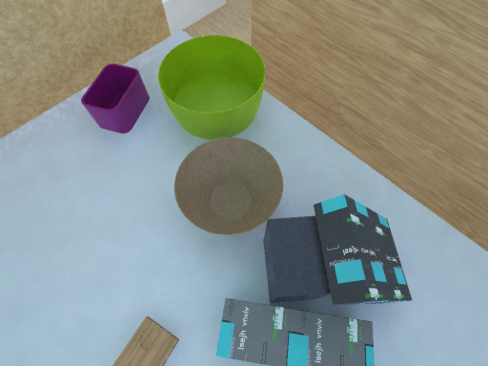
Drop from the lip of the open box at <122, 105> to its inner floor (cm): 6.4
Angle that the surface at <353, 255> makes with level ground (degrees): 42
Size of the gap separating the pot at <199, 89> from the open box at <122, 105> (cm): 5.0
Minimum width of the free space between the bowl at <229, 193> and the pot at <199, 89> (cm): 4.0
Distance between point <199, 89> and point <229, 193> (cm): 25.9
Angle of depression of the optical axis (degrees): 64
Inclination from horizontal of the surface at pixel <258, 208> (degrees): 52
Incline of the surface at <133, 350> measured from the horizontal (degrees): 0
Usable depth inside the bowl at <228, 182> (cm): 7.4
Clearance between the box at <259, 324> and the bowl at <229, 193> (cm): 8.7
